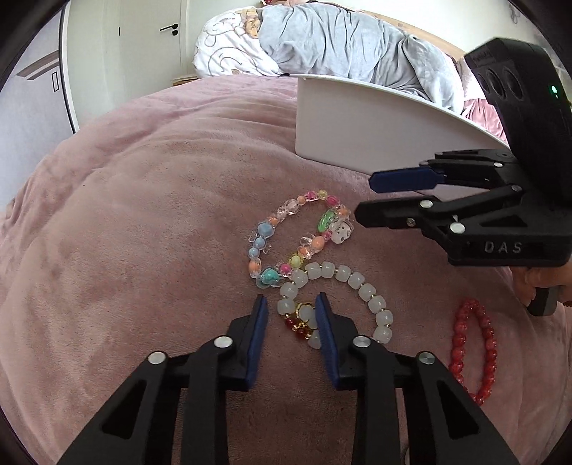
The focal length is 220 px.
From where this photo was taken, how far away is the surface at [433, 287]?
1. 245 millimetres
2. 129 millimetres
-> 2. 129 millimetres
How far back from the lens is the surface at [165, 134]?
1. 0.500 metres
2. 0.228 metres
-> 2. 0.228 metres
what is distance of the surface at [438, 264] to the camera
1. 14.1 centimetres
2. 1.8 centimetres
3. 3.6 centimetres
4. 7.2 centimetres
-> 1. 14.1 centimetres
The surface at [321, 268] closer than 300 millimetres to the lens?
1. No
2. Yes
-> 2. Yes
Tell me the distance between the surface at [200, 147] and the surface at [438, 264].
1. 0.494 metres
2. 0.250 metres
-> 2. 0.250 metres
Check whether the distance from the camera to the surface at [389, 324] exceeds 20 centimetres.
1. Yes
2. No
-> 2. No
